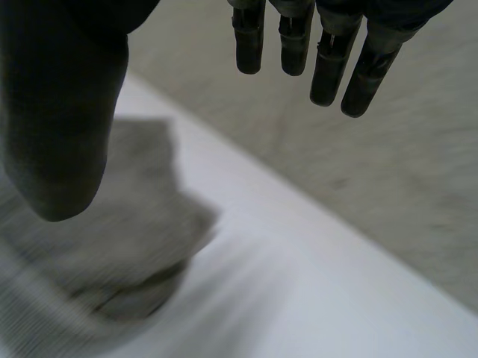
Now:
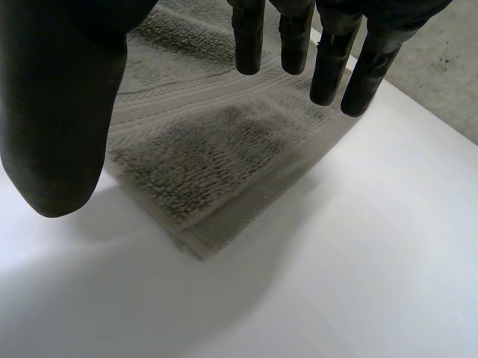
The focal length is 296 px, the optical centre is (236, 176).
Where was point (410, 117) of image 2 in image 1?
[318, 232]
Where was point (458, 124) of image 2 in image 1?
[357, 228]
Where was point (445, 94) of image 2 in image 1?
[344, 205]
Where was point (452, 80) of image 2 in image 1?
[346, 195]
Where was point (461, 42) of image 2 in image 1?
[347, 169]
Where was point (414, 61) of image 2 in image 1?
[317, 180]
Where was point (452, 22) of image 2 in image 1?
[338, 154]
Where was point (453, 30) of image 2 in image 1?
[340, 159]
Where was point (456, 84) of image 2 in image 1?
[350, 198]
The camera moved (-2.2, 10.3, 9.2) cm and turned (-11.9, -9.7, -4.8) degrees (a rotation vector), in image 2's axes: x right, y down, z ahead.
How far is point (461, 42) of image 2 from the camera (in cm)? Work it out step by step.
Same point in image 1: (347, 169)
Lens distortion: small
Without the rotation = (347, 169) rotated by (11.9, 9.7, 4.8) degrees = (415, 116)
Disparity in y = 116 - 42 = 74 px
Pixels from centre = 116 - 176 = -60 px
Depth = (focal length · move down - pixels from centre · move ahead) / disparity = (296 · 10.3 - (-60) · 9.2) / 74 = (3048.8 - (-552)) / 74 = 3600.8 / 74 = 48.7 cm
